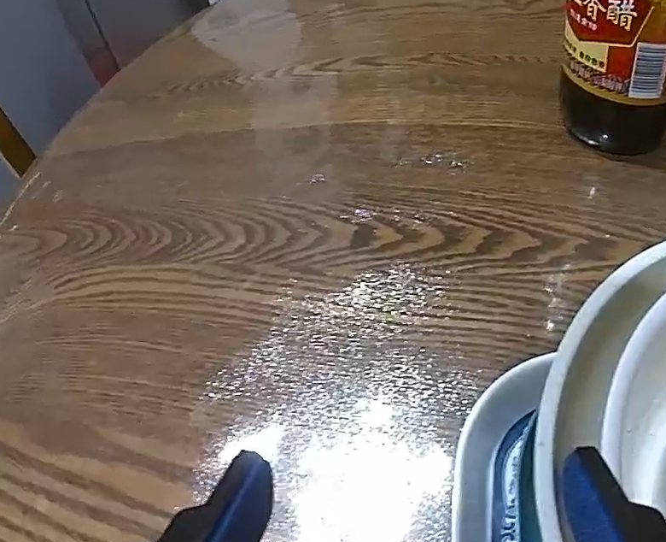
how far between the point at (x=321, y=490) and the point at (x=431, y=208)
(in inches) Use a full sentence.
Answer:
The distance separating the point at (x=321, y=490) and the point at (x=431, y=208) is roughly 5.4 inches.
how far between the point at (x=532, y=27) and the point at (x=168, y=77)
(in inches) Use a full sentence.
Answer:
The distance separating the point at (x=532, y=27) and the point at (x=168, y=77) is roughly 11.2 inches.
how far between the point at (x=97, y=270) and the point at (x=470, y=176)
(in inches) Use a full sentence.
Answer:
The distance separating the point at (x=97, y=270) and the point at (x=470, y=176) is roughly 8.2 inches.
I need to know: is the point at (x=532, y=27) over 20 inches from the camera? Answer yes or no.
Answer:
No
distance camera the point at (x=470, y=176)
(in inches) Use a full sentence.
Answer:
The point at (x=470, y=176) lies at roughly 10.0 inches from the camera.
depth of the point at (x=97, y=270)
(in inches) Use a full sentence.
Answer:
The camera is separated from the point at (x=97, y=270) by 10.9 inches.
Tell me by how much the point at (x=431, y=208) is farther from the camera than the point at (x=321, y=490). (in inches) Use a full sentence.
Answer:
The depth offset of the point at (x=431, y=208) relative to the point at (x=321, y=490) is 2.7 inches.
Guess how far the point at (x=168, y=77) is from the lens. (in inches) Use a full sentence.
Answer:
From where the picture was taken, the point at (x=168, y=77) is about 15.7 inches away.
